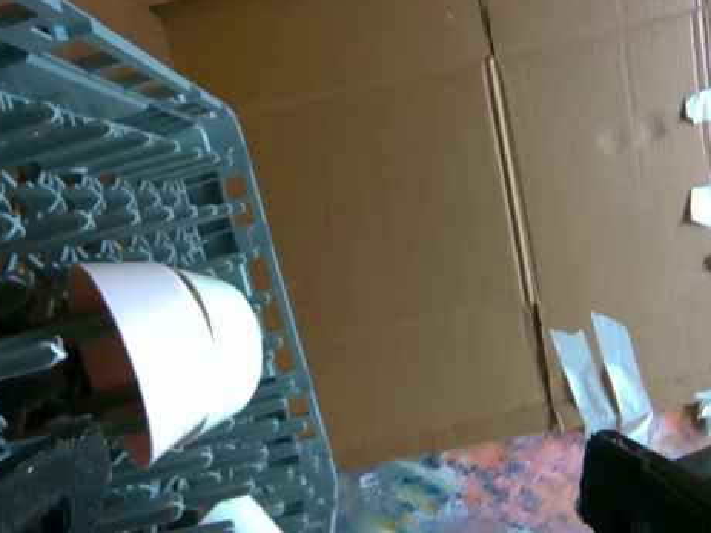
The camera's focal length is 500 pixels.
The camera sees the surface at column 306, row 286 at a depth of 79.6 cm.
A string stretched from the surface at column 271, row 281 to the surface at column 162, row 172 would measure 20.1 cm.
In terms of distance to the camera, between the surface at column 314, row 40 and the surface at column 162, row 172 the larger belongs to the surface at column 314, row 40.
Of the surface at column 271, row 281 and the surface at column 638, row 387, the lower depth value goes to the surface at column 271, row 281.
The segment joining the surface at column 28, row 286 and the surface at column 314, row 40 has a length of 59.0 cm.
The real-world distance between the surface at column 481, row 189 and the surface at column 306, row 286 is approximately 31.1 cm.
